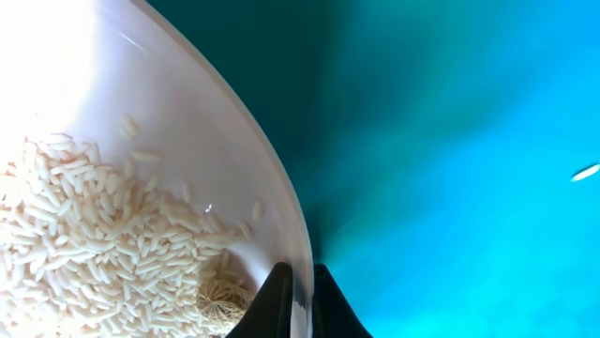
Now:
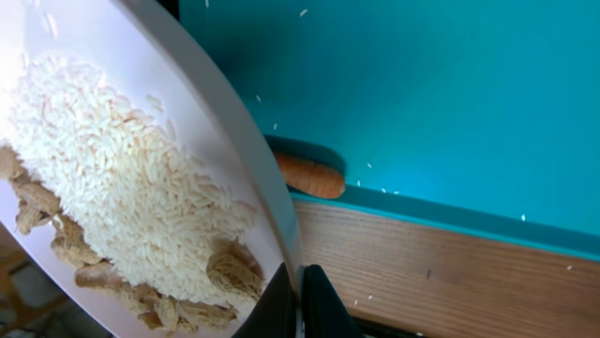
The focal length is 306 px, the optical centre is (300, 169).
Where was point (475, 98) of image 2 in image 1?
out of view
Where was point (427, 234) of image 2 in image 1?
out of view
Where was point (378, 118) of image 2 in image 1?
out of view
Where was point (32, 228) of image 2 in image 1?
out of view
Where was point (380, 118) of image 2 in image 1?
out of view
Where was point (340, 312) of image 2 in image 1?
on the gripper
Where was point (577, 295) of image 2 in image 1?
out of view
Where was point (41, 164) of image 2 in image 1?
out of view
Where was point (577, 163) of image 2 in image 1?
out of view
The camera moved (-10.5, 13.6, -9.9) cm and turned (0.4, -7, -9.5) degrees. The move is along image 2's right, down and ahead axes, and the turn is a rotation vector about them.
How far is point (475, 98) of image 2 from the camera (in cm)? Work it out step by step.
Same point in image 1: out of view, so can't triangulate
Depth ≈ 22.0 cm
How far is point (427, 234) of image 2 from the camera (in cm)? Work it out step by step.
Same point in image 1: out of view, so can't triangulate
Depth ≈ 28.1 cm
